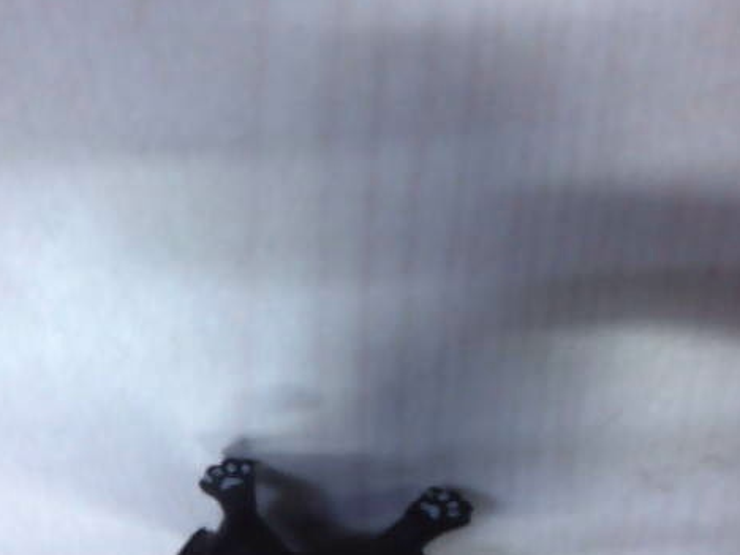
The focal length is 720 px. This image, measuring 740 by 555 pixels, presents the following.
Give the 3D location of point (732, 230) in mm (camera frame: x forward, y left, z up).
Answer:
(79, -40, 5)

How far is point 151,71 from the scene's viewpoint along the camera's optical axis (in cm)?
7.9

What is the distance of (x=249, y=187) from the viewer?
84 millimetres

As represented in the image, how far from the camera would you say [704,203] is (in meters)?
0.078

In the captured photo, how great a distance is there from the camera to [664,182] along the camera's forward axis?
7.8cm

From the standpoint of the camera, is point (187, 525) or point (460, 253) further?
point (187, 525)

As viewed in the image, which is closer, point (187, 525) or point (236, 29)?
point (236, 29)

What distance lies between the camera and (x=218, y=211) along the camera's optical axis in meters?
0.086

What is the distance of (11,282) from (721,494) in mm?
97

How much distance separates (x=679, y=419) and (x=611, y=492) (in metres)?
0.014

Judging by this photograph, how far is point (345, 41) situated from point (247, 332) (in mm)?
39

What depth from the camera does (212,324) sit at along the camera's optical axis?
0.093 meters

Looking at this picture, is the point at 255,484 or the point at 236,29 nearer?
the point at 236,29

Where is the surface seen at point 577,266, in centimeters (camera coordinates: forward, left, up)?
(8.3, -2.4, 0.1)

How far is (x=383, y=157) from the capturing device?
0.080 meters

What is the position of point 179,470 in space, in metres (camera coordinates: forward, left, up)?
(0.105, 0.027, -0.028)

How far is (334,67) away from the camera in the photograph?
7.6 centimetres

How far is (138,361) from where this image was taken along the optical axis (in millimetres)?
97

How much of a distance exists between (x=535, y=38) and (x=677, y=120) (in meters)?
0.017

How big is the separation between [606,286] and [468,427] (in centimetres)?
2.6
